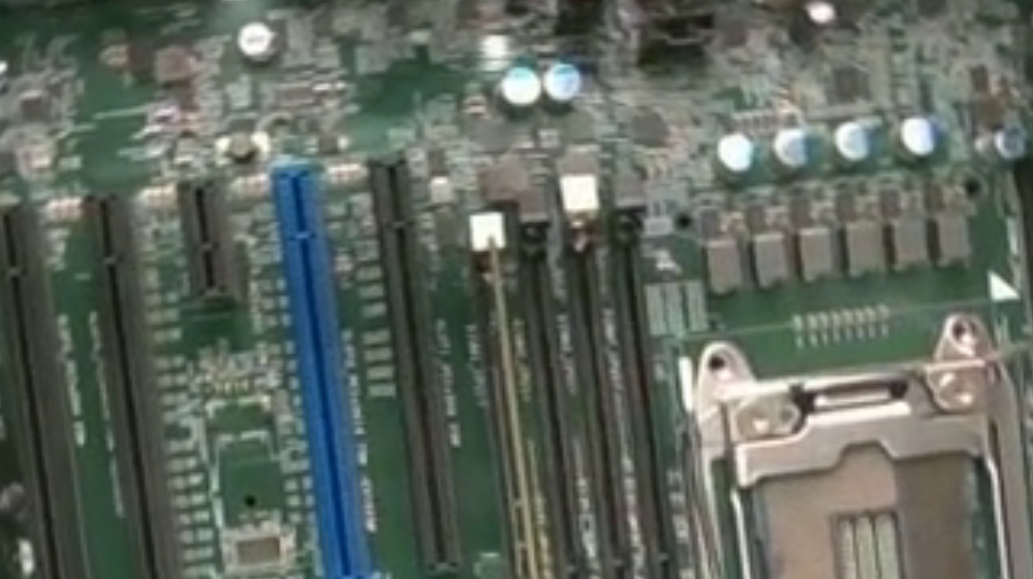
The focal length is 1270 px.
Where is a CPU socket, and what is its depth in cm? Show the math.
Position in the image: (860, 496)
Opposite edges: (703, 575), (1029, 536)
Apparent size = sqrt((1029 - 703)^2 + (575 - 536)^2) = 328 px
Real size: about 7.6 cm
Depth = focal length * real size / apparent size = 1270 * 7.6 / 328 = 29.4 cm
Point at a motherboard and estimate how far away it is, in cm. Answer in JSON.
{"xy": [497, 345], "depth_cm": 27.2}
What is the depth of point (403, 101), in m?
0.278
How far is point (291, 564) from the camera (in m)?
0.279
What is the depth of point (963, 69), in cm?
28.5
